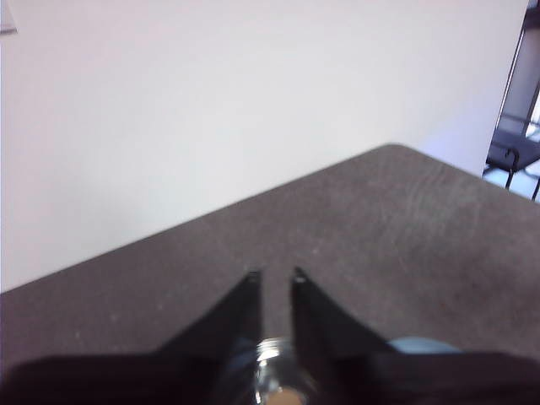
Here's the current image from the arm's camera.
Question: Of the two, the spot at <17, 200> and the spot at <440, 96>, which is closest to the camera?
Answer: That would be the spot at <17, 200>.

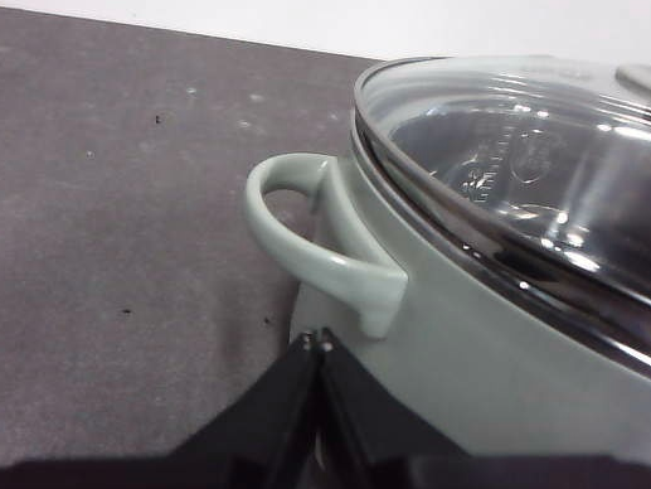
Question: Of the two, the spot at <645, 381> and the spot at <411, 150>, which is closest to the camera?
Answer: That would be the spot at <645, 381>.

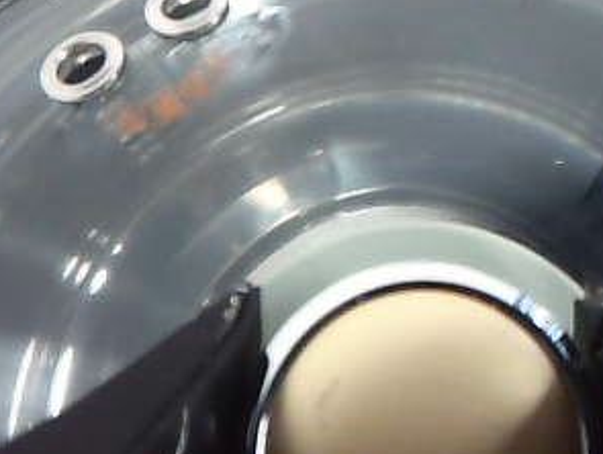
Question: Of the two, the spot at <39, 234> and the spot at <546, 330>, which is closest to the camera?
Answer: That would be the spot at <546, 330>.

